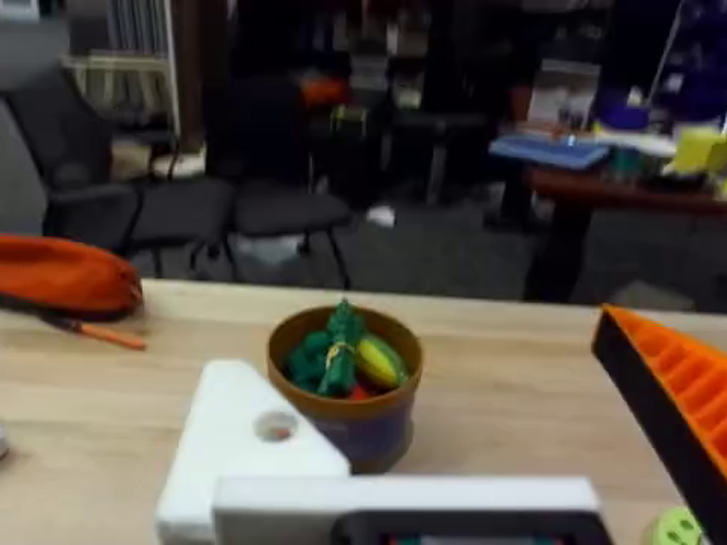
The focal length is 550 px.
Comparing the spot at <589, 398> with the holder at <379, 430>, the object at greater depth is the spot at <589, 398>.
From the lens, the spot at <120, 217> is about 1.56 metres away.
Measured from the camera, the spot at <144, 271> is 2.37 metres away.
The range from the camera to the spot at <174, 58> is 3.29 metres.
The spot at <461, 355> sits 0.65 metres from the camera.
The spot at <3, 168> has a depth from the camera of 3.51 metres.
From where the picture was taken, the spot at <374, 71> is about 3.91 metres away.
